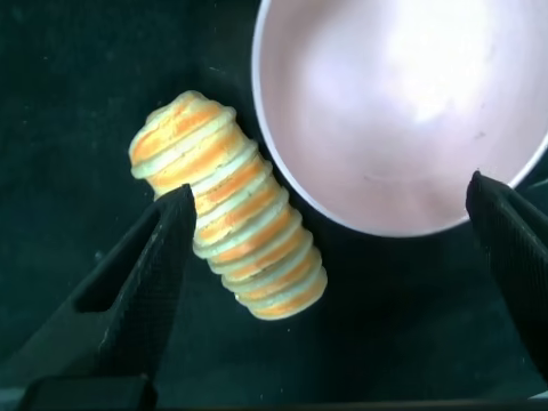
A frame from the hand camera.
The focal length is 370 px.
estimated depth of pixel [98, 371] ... 7 centimeters
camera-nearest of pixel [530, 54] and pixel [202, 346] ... Pixel [530, 54]
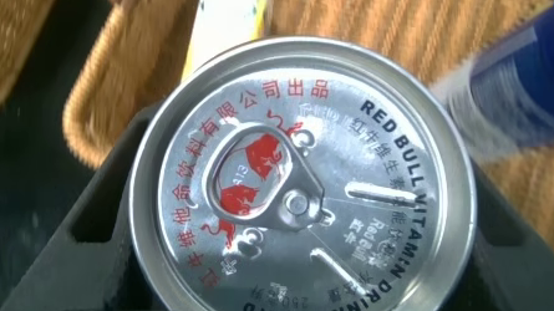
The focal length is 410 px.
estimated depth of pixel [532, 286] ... 8 centimeters
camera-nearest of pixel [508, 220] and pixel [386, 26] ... Pixel [508, 220]
